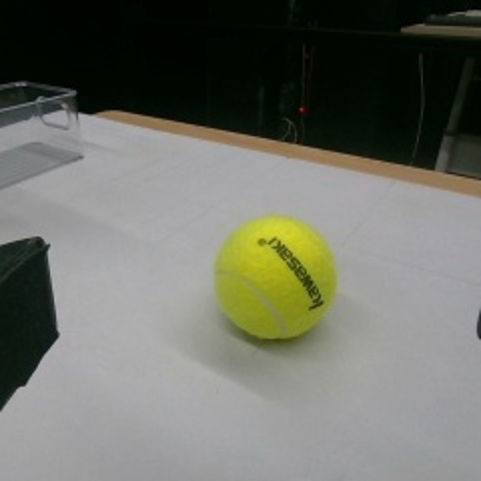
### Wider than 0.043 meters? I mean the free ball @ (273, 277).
yes

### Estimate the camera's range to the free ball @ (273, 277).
around 20.7 centimeters

